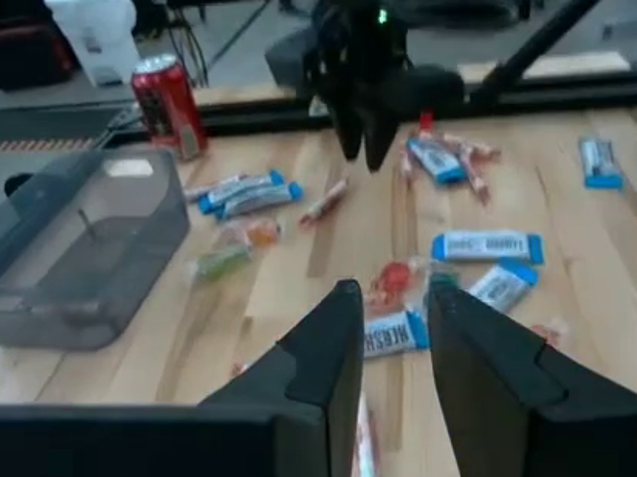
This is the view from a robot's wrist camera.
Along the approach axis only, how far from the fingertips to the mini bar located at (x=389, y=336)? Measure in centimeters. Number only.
21.7
